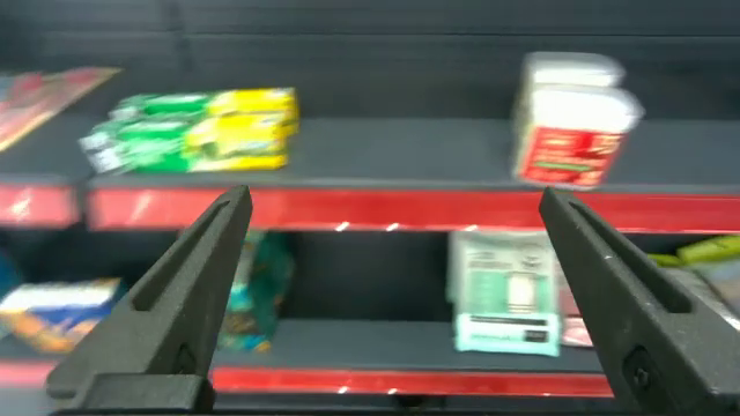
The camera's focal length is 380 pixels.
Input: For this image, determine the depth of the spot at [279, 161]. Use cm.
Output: 38.4
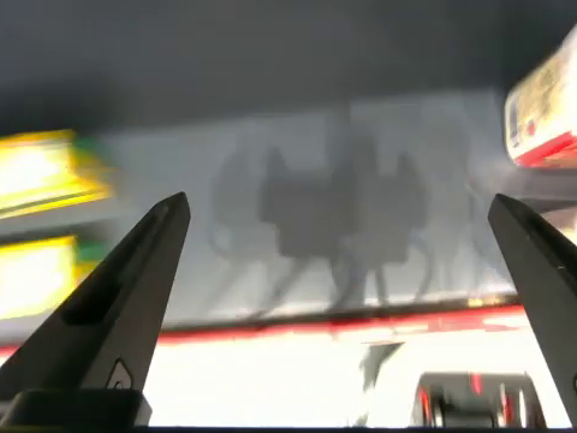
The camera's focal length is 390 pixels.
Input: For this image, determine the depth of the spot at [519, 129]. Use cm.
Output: 22.4
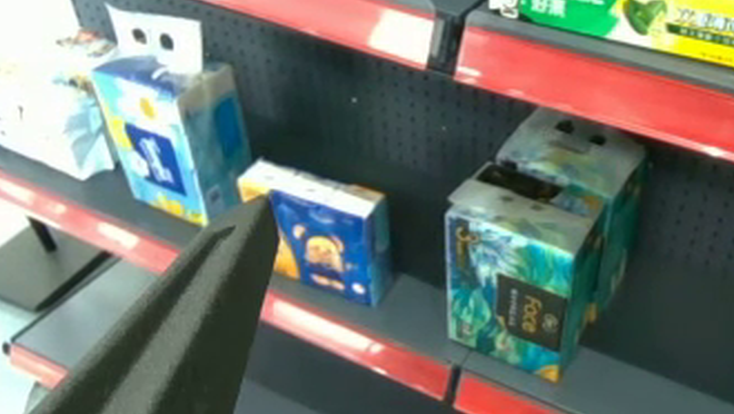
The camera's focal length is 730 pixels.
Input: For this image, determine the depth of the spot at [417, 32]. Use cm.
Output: 53.8
